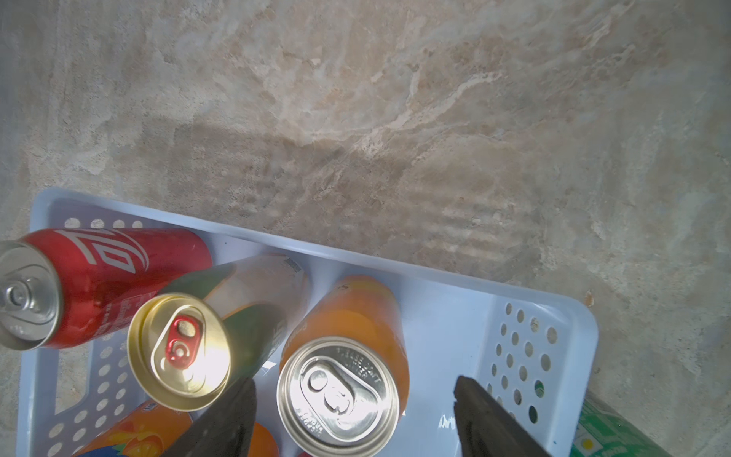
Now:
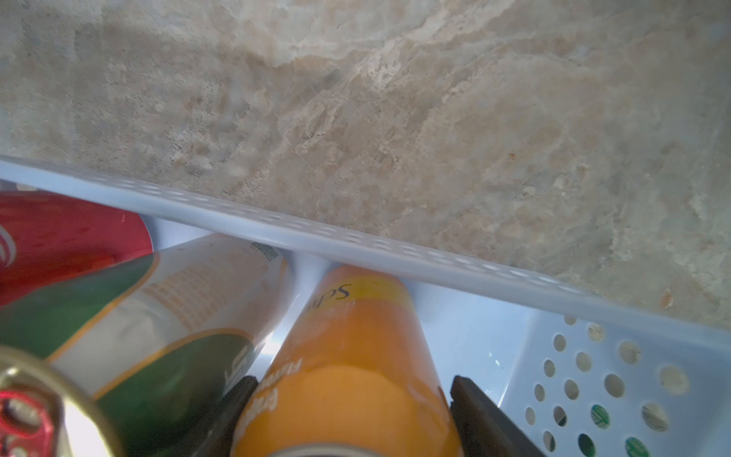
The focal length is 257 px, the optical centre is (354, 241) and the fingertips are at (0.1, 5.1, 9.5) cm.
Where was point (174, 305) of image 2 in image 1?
[250, 285]
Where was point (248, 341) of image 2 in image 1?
[285, 317]
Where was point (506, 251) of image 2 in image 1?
[465, 265]
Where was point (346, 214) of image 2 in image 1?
[348, 241]
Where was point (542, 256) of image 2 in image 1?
[491, 268]
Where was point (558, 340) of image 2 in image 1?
[503, 327]
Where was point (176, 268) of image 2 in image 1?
[246, 268]
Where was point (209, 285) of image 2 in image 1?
[264, 279]
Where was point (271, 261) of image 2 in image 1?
[297, 272]
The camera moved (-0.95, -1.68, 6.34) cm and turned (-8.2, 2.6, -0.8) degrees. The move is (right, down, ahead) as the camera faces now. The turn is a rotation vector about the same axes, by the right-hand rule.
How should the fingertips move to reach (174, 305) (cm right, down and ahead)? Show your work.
Match in image 1: (250, 285)
Lens distortion: small
Corrected for the turn = (250, 285) rotated by (8.2, -2.6, 0.8) degrees = (237, 247)
Shift in x = 237 - 174 = 63 px
Pixels from centre = 237 - 354 = -117 px
Depth = (focal length · move right - pixels from centre · move ahead) / shift = (257 · (-0.95) - (-117) · 6.34) / 63 = (-244.15 - (-741.78)) / 63 = 497.63 / 63 = 7.9 cm
Right of the camera ≈ -5.5 cm
Down from the camera ≈ 1.8 cm
Offset = (right, down, depth) - fingertips = (-5.5, 1.8, 7.9) - (0.1, 5.1, 9.5) = (-5.6, -3.3, -1.6) cm
Between the fingers? no
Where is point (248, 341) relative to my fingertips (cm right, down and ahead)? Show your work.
Match in image 1: (285, 317)
Lens distortion: small
Corrected for the turn = (285, 317) rotated by (8.2, -2.6, 0.8) degrees = (274, 278)
Shift in y = 278 - 341 = -63 px
Pixels from centre = 278 - 241 = 37 px
Depth = (focal length · move down - pixels from centre · move ahead) / shift = (257 · (-1.68) - 37 · 6.34) / (-63) = (-431.76 - 234.58) / (-63) = -666.34 / (-63) = 10.6 cm
Right of the camera ≈ -4.4 cm
Down from the camera ≈ 3.8 cm
Offset = (right, down, depth) - fingertips = (-4.4, 3.8, 10.6) - (0.1, 5.1, 9.5) = (-4.5, -1.3, 1.1) cm
Between the fingers? maybe
